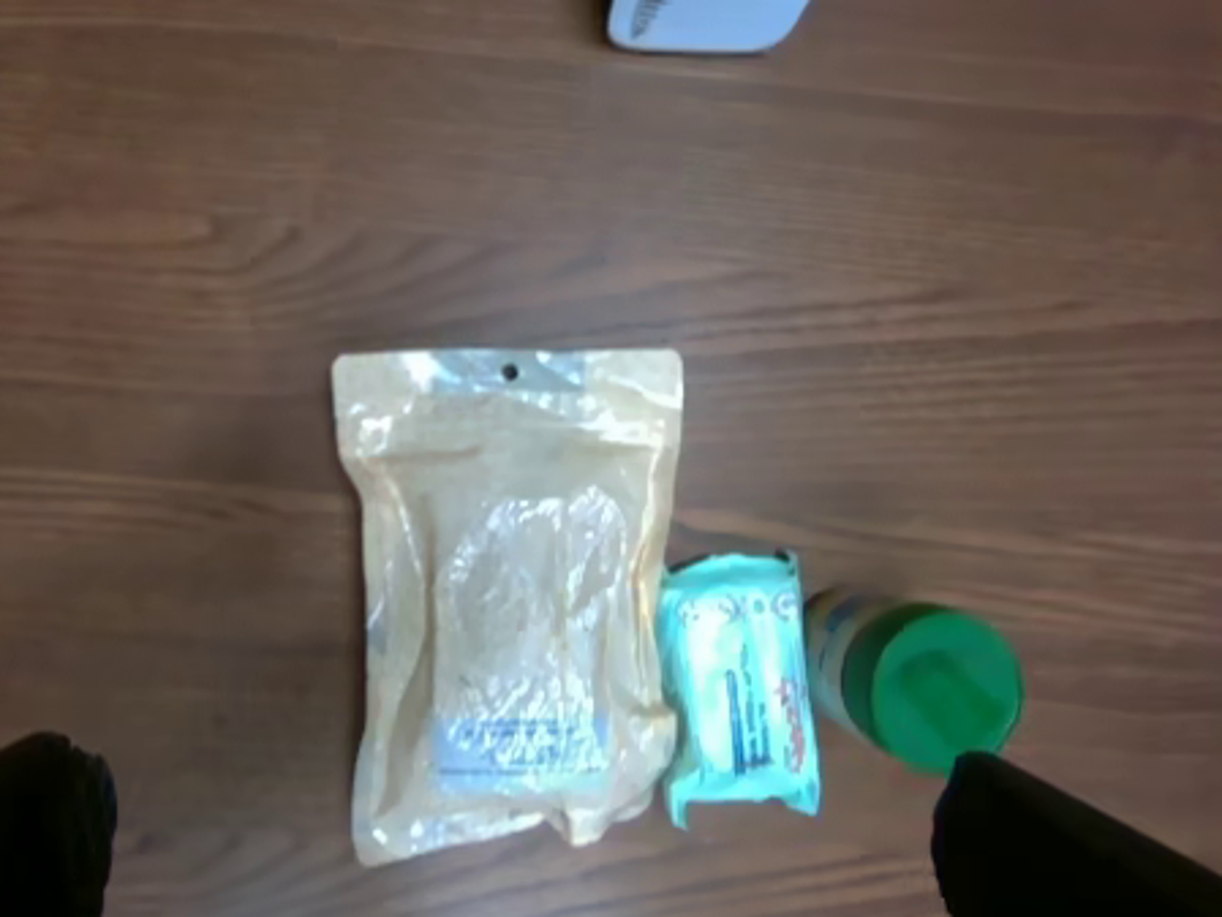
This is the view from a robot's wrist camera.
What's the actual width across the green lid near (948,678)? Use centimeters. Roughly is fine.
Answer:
The green lid near (948,678): about 6 cm.
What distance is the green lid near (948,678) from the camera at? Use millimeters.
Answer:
It's roughly 356 mm from the lens.
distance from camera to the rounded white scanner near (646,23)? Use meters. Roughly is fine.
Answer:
That's 0.41 m.
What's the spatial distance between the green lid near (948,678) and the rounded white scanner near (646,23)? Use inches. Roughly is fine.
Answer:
About 13 in apart.
